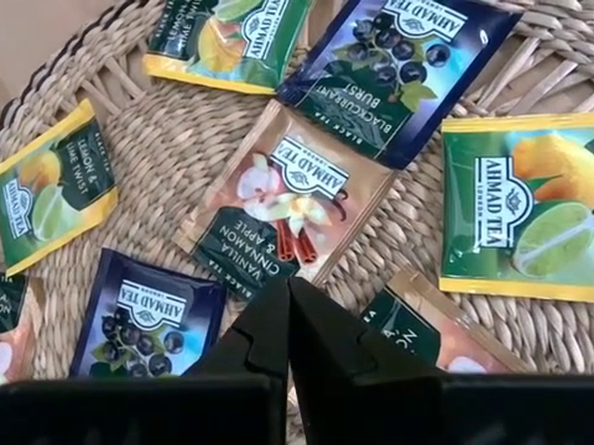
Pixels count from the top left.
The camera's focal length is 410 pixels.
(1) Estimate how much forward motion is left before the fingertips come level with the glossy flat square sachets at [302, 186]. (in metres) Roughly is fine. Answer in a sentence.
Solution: The approach depth from the fingertips to the glossy flat square sachets at [302, 186] is about 0.06 metres.
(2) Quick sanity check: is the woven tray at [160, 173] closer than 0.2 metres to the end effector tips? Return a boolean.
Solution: true
